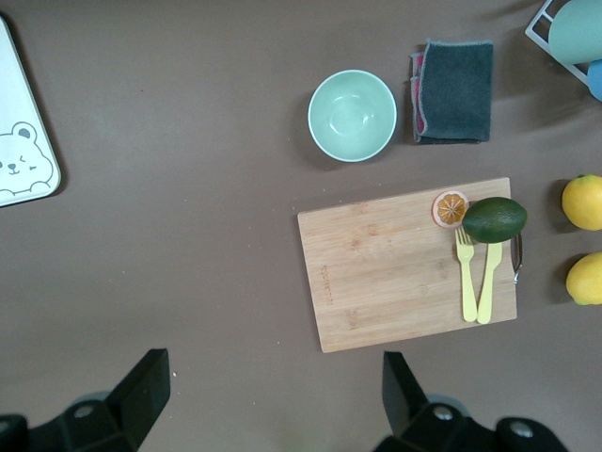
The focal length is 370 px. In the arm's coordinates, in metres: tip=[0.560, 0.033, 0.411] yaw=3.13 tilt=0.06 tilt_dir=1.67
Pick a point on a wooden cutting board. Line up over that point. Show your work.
Wooden cutting board: pixel (383, 266)
Going straight down, the gripper lands at: (292, 219)
Error right in the picture ≈ 0.144 m
Error up in the picture ≈ -0.074 m
Picture right, in the arm's axes = (cos(yaw), sin(yaw)) = (cos(3.13), sin(3.13)) = (-1.000, 0.012)
Picture up, in the arm's axes = (-sin(yaw), cos(yaw)) = (-0.012, -1.000)
Move = error right × picture right + error up × picture up = 0.144 × (-1.000, 0.012) + (-0.074) × (-0.012, -1.000) = (-0.143, 0.076) m
New position = tip + move = (0.560, 0.033) + (-0.143, 0.076) = (0.417, 0.109) m
Length of the move = √((-0.143)² + 0.076²) = 0.162 m
Lined up before the move (within 0.02 m)? 0.162 ≥ 0.02, so no
